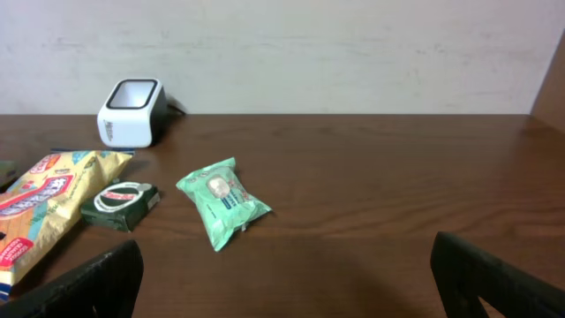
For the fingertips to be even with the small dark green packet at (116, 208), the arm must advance 19.8cm.
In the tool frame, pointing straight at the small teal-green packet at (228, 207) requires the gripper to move down.
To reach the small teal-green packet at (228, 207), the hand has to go left.
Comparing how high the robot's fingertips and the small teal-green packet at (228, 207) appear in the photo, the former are lower.
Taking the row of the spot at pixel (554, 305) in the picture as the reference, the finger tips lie above it.
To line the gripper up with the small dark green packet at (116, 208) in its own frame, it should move 18.7cm to the left and 11.7cm down.
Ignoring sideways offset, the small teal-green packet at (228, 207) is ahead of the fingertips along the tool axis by 19.4cm.
